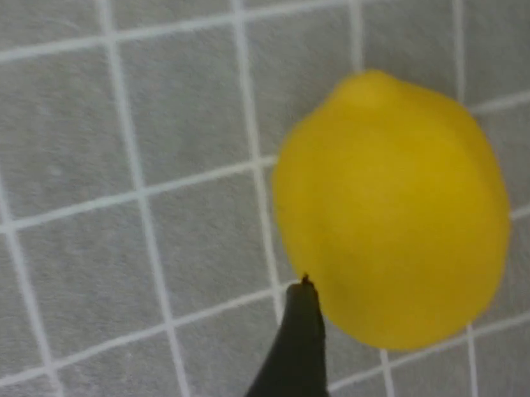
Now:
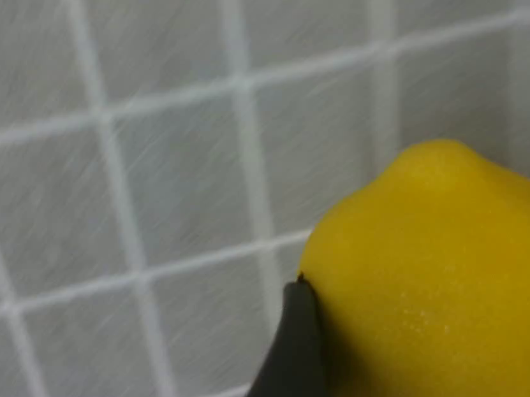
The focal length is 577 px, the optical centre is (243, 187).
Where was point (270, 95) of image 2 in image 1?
[261, 27]
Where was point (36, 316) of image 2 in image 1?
[32, 238]
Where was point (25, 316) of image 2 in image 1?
[23, 235]
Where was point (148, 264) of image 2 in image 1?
[148, 182]
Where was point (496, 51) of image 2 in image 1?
[440, 3]
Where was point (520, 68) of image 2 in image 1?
[457, 19]
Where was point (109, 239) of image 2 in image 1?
[109, 160]
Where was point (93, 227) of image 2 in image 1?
[95, 147]
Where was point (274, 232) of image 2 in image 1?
[259, 156]
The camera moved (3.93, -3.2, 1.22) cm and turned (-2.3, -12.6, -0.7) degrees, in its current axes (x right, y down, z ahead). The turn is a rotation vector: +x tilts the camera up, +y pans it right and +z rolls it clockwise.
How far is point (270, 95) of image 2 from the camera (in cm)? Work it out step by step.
In image 1: (261, 27)
Lens distortion: small
With the camera's turn undone = (261, 27) rotated by (2.3, 12.6, 0.7) degrees = (394, -3)
Shift in x = 394 − 270 = 124 px
Pixels from centre = 394 − 243 = 151 px
Depth = (focal length × move right − pixels from centre × move ahead) ÷ shift = (577 × 3.93 − 151 × 1.22) ÷ 124 = (2267.61 − 184.22) ÷ 124 = 2083.39 ÷ 124 = 16.8 cm
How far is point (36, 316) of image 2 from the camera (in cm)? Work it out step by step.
In image 1: (32, 238)
Lens distortion: small
With the camera's turn undone = (32, 238) rotated by (2.3, 12.6, 0.7) degrees = (167, 211)
Shift in x = 167 − 36 = 131 px
Pixels from centre = 167 − 243 = -76 px
Depth = (focal length × move right − pixels from centre × move ahead) ÷ shift = (577 × 3.93 − (-76) × 1.22) ÷ 131 = (2267.61 − (-92.72)) ÷ 131 = 2360.33 ÷ 131 = 18.0 cm
